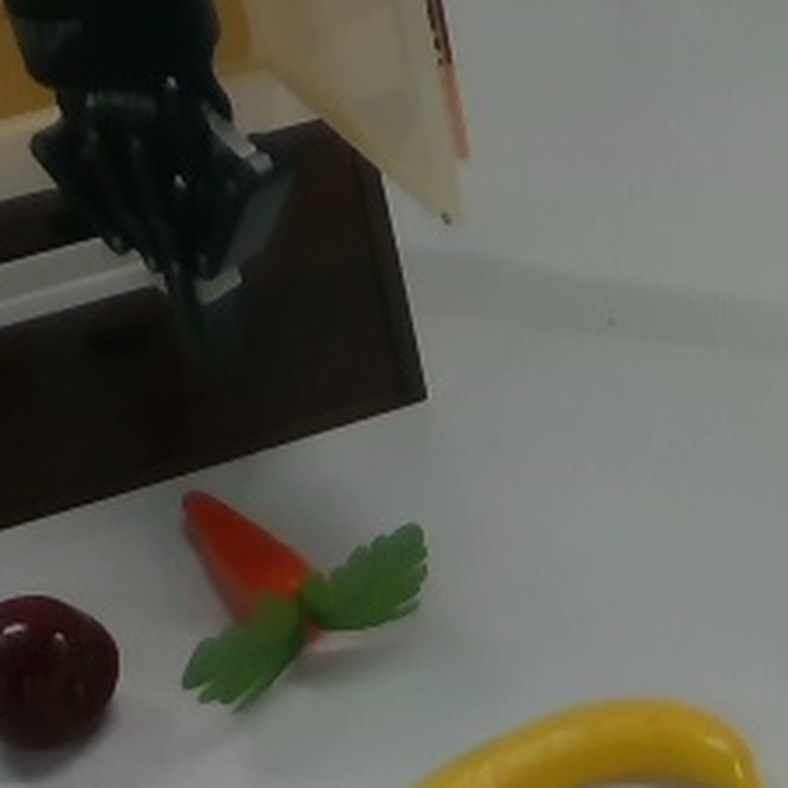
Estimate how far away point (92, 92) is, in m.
0.782
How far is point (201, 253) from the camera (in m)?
0.830
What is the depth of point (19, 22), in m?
0.781
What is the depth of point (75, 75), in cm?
77.9
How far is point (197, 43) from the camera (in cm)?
79.1
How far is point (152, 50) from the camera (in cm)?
77.8
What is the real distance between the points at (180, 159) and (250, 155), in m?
0.030
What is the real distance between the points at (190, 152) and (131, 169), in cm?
4.0
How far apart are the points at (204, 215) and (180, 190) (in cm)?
2.1
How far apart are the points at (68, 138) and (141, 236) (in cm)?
5.2
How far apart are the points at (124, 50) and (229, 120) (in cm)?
5.0
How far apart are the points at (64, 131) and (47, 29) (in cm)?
8.8
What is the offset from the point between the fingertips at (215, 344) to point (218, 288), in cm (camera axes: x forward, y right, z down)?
-2.1, 0.5, -2.2
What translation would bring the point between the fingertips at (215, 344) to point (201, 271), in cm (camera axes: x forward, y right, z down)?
-3.3, 0.1, -2.8
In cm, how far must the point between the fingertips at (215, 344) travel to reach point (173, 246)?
5.5
